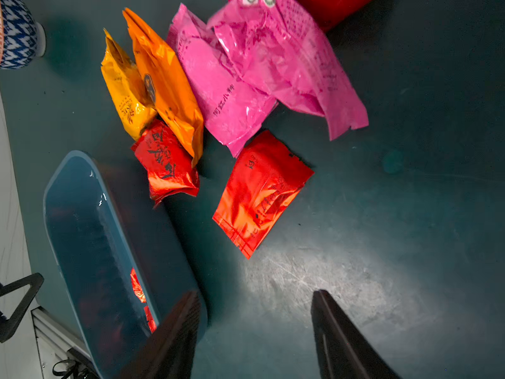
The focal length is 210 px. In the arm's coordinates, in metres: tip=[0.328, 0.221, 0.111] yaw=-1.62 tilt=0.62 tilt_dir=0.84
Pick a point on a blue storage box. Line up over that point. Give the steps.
Blue storage box: at (110, 236)
Going straight down, the gripper lands at: (301, 241)
Offset right in the image ~ -0.295 m
Offset up in the image ~ -0.042 m (measured parallel to the ground, though from here the point appears above the landing spot)
Image right, in the arm's axes = (cos(yaw), sin(yaw)) = (cos(-1.62), sin(-1.62)) = (-0.049, -0.999)
Image up, in the arm's axes = (-sin(yaw), cos(yaw)) = (0.999, -0.049)
Move = offset right * image right + offset up * image up = -0.295 * (-0.049, -0.999) + (-0.042) * (0.999, -0.049) = (-0.028, 0.297) m
Target = tip + move = (0.328, 0.221) + (-0.028, 0.297) = (0.300, 0.518) m
Distance to move = sqrt((-0.028)**2 + 0.297**2) = 0.298 m
Already lined up (within 0.02 m)? 0.298 >= 0.02, so no
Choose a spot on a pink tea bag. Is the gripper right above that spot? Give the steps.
Pink tea bag: at (234, 105)
Going straight down, the gripper lands at: (301, 241)
Offset right in the image ~ -0.048 m
Offset up in the image ~ 0.105 m
Image right, in the arm's axes = (cos(yaw), sin(yaw)) = (cos(-1.62), sin(-1.62)) = (-0.049, -0.999)
Image up, in the arm's axes = (-sin(yaw), cos(yaw)) = (0.999, -0.049)
Move = offset right * image right + offset up * image up = -0.048 * (-0.049, -0.999) + 0.105 * (0.999, -0.049) = (0.107, 0.043) m
Target = tip + move = (0.328, 0.221) + (0.107, 0.043) = (0.435, 0.264) m
Distance to move = sqrt(0.107**2 + 0.043**2) = 0.115 m
Lined up (within 0.02 m)? 0.115 >= 0.02, so no
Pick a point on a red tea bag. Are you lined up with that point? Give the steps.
Red tea bag: at (270, 175)
Going straight down, the gripper lands at: (301, 241)
Offset right in the image ~ -0.020 m
Offset up in the image ~ 0.053 m
Image right, in the arm's axes = (cos(yaw), sin(yaw)) = (cos(-1.62), sin(-1.62)) = (-0.049, -0.999)
Image up, in the arm's axes = (-sin(yaw), cos(yaw)) = (0.999, -0.049)
Move = offset right * image right + offset up * image up = -0.020 * (-0.049, -0.999) + 0.053 * (0.999, -0.049) = (0.054, 0.017) m
Target = tip + move = (0.328, 0.221) + (0.054, 0.017) = (0.382, 0.238) m
Distance to move = sqrt(0.054**2 + 0.017**2) = 0.057 m
Lined up (within 0.02 m)? 0.057 >= 0.02, so no
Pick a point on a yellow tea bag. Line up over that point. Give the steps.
Yellow tea bag: at (133, 104)
Going straight down, the gripper lands at: (301, 241)
Offset right in the image ~ -0.160 m
Offset up in the image ~ 0.117 m
Image right, in the arm's axes = (cos(yaw), sin(yaw)) = (cos(-1.62), sin(-1.62)) = (-0.049, -0.999)
Image up, in the arm's axes = (-sin(yaw), cos(yaw)) = (0.999, -0.049)
Move = offset right * image right + offset up * image up = -0.160 * (-0.049, -0.999) + 0.117 * (0.999, -0.049) = (0.125, 0.154) m
Target = tip + move = (0.328, 0.221) + (0.125, 0.154) = (0.453, 0.375) m
Distance to move = sqrt(0.125**2 + 0.154**2) = 0.198 m
Already lined up (within 0.02 m)? 0.198 >= 0.02, so no
